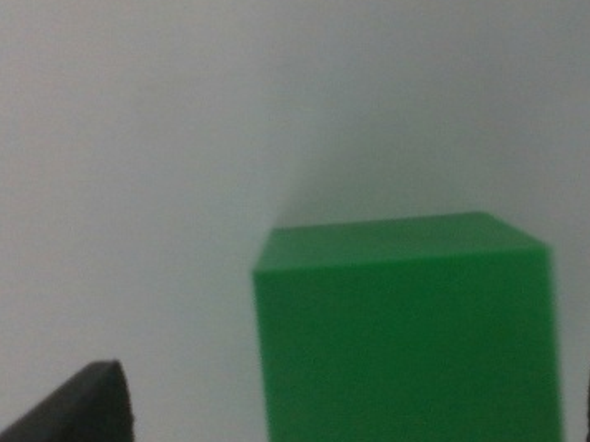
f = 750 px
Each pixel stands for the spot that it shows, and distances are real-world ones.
distance the spot at pixel [138, 313] to the spot at pixel [572, 192] = 10.3 centimeters
far object the spot at pixel [50, 432] vs the spot at pixel [113, 95] = the spot at pixel [113, 95]
distance from camera to the spot at pixel [572, 192] = 16.6 centimeters
the spot at pixel [542, 76] z distance from camera = 16.3 centimeters
